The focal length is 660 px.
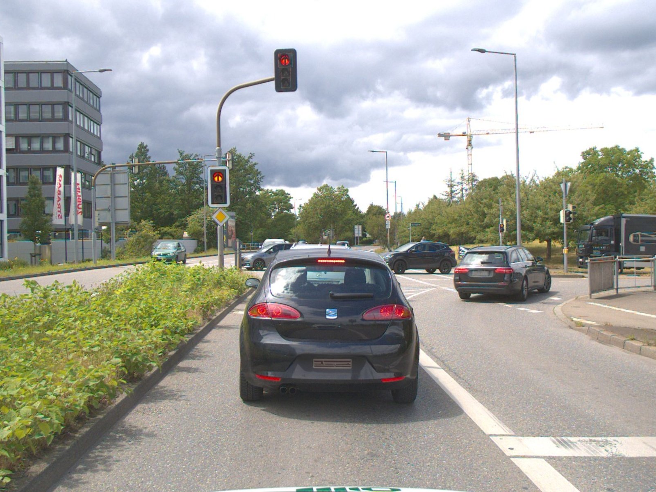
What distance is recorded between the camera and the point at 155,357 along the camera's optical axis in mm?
6797

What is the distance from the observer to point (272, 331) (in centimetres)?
590

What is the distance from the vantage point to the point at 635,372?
327 inches

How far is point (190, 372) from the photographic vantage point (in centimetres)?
772

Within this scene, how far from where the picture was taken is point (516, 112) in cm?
3256

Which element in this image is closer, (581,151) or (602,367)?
(602,367)

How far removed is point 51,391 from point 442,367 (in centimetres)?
486

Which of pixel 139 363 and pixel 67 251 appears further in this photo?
pixel 67 251

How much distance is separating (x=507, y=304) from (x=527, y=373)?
9.57 meters

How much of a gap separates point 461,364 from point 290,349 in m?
3.57

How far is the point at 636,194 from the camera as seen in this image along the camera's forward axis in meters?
64.0

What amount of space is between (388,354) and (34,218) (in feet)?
150

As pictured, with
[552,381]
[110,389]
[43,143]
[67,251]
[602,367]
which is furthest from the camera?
[43,143]

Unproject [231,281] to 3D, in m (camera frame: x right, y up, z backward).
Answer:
(-2.51, -0.88, -17.14)

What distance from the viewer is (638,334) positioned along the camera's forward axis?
34.4ft

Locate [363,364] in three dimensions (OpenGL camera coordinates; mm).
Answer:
(315, -991, -5845)

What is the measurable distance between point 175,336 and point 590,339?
6.85 meters

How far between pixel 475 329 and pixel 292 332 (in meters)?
6.97

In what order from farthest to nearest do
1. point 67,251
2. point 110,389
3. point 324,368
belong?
1. point 67,251
2. point 324,368
3. point 110,389

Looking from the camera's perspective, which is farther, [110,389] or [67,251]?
[67,251]

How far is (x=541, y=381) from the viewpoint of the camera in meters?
7.63

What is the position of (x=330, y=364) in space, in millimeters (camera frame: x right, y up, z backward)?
(21, -986, -5801)

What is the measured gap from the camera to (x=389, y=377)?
5.89m
